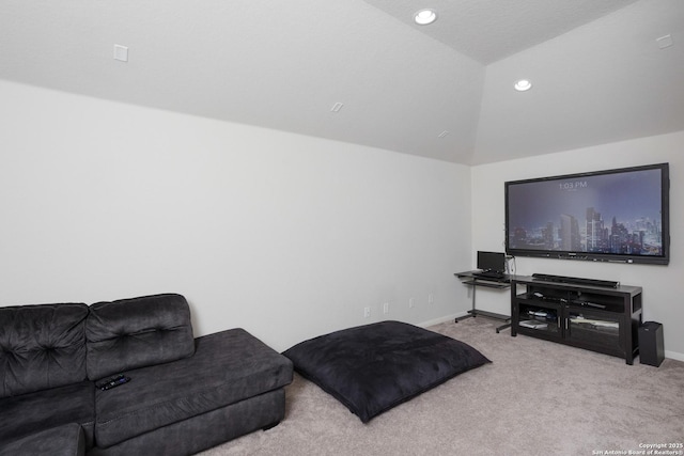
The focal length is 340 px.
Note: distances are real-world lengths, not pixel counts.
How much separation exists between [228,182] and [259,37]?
1.27 metres

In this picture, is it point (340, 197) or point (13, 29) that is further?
point (340, 197)

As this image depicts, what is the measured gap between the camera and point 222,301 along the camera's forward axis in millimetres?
3072

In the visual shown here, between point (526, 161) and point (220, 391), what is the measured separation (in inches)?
186

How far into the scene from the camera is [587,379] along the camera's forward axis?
3070 millimetres

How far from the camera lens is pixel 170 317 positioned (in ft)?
8.38

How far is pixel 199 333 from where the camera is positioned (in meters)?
2.96

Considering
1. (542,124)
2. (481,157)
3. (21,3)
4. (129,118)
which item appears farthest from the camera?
(481,157)

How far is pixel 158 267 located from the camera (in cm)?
278

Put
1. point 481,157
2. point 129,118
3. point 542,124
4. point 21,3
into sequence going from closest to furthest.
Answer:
point 21,3 → point 129,118 → point 542,124 → point 481,157

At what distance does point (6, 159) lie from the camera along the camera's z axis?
2.26 m

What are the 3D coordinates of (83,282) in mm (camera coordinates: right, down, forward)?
(-1918, 405, 2500)

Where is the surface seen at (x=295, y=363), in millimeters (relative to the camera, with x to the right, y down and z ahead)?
(-431, 1259, 3121)

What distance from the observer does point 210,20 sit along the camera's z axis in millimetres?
2168

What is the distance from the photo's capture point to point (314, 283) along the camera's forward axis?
3.67 m

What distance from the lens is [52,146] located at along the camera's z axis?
7.86ft

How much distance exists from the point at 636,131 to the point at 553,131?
2.60 feet

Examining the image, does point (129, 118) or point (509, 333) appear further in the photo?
point (509, 333)

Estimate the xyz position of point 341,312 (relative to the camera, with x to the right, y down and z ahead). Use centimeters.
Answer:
(-1, 98, 389)

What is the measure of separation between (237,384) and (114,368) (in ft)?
2.77

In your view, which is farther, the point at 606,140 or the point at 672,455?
the point at 606,140

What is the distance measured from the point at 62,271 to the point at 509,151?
5030mm

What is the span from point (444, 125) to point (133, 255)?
11.3 feet
